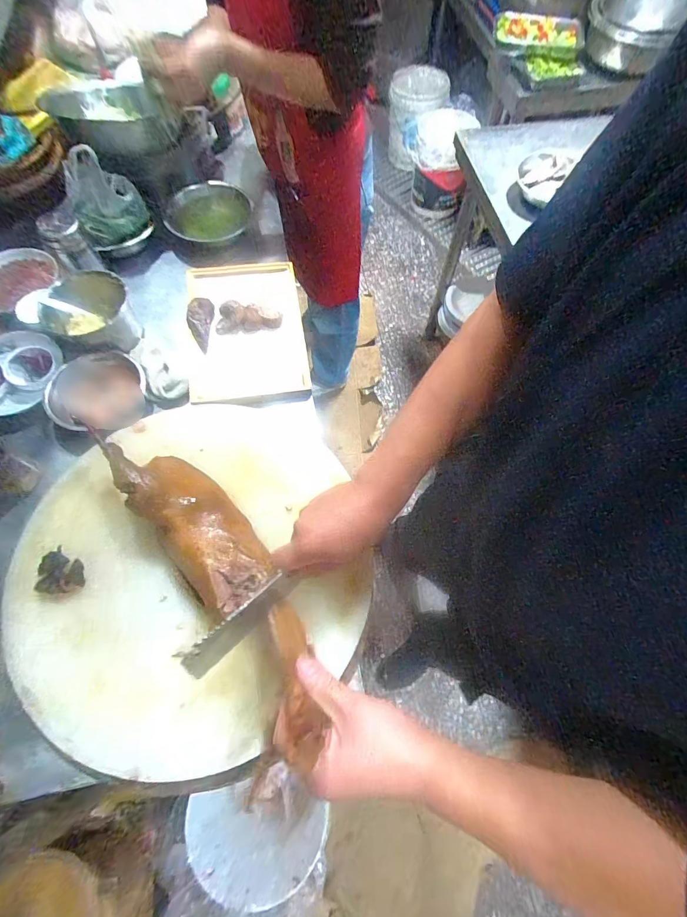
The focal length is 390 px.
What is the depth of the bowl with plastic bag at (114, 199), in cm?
83.1
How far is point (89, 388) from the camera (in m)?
0.704
